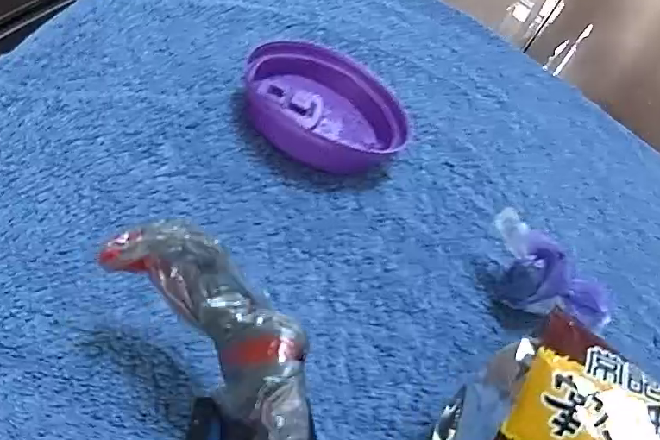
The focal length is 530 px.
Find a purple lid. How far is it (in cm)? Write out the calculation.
Location: (314, 103)
Edges: (247, 70), (402, 148)
Span in the image = sqrt((402 - 247)**2 + (148 - 70)**2) = 174 px
Real span ~ 8.5 cm
Distance = focal length * real span / span in the image = 530 * 8.5 / 174 = 25.9 cm
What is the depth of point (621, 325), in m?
0.253
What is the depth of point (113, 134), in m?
0.209
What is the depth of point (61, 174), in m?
0.191
